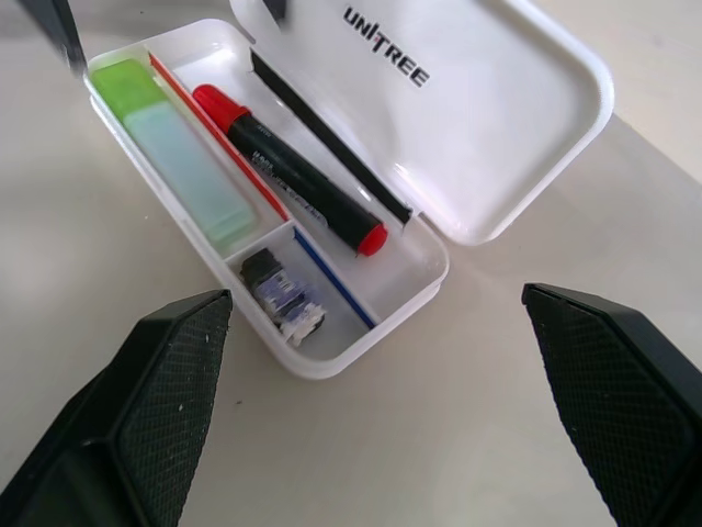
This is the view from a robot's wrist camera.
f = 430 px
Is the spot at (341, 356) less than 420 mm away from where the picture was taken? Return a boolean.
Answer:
True
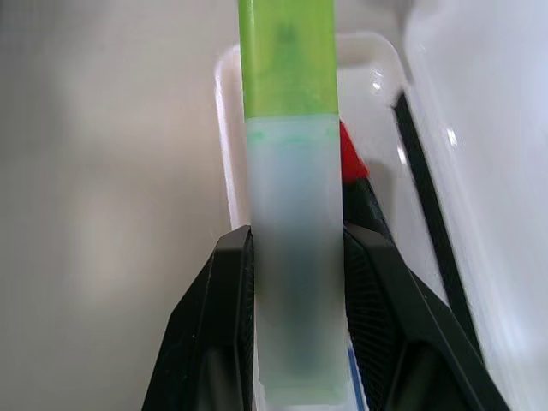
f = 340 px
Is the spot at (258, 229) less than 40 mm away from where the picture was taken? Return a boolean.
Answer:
False
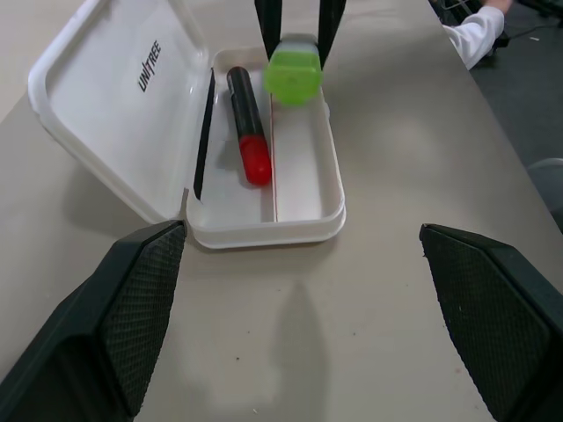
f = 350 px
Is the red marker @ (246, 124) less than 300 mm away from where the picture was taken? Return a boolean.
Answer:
True
